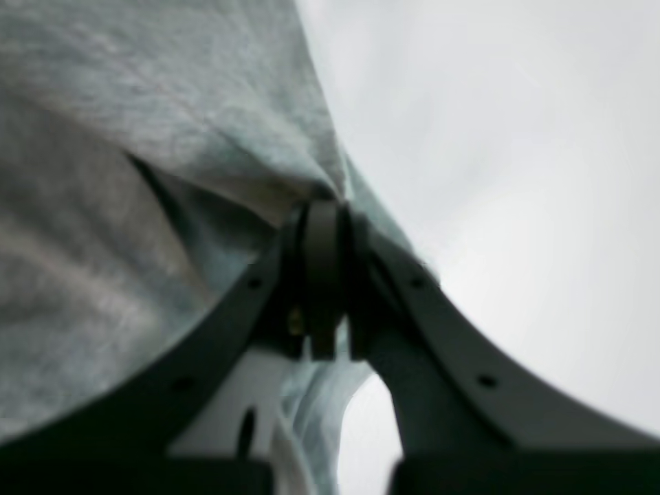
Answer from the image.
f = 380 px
Seen from the camera, point x=570, y=65 lies at a depth of 22 cm.
Point x=652, y=146 and point x=96, y=170 are 33 cm apart.
Looking through the camera, point x=42, y=298 is about 13 cm away.
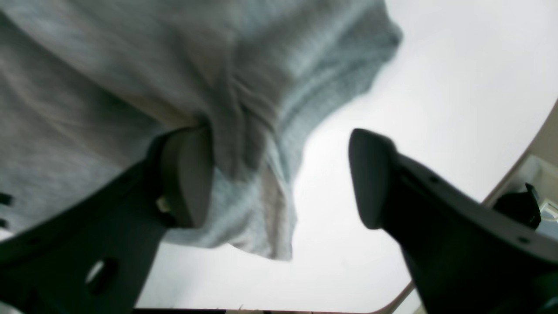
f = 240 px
Seen from the camera, point x=131, y=225 lies at a depth of 7 cm.
Point x=131, y=225 and point x=123, y=295 are 2 cm apart.
Looking through the camera, point x=432, y=257 is about 6 cm away.
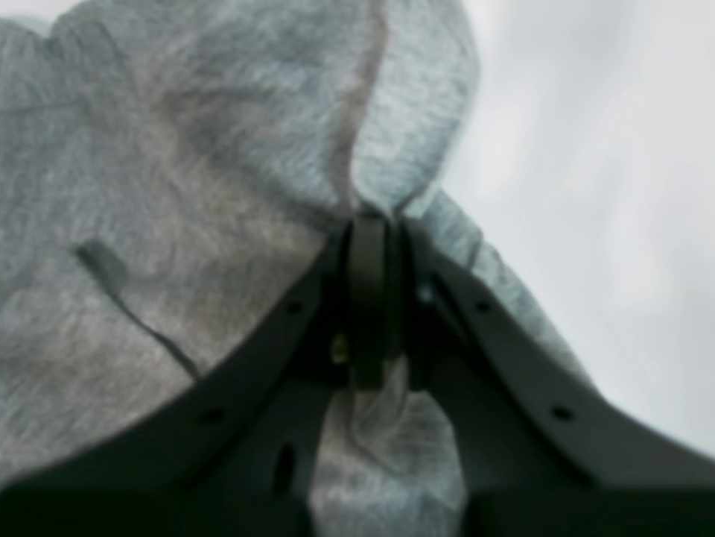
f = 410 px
Seen from the camera, point x=545, y=57 lies at a depth of 13 cm.
Point x=545, y=57 and point x=688, y=223 are 7 cm apart.
Looking through the camera, point x=688, y=223 is about 12 cm away.
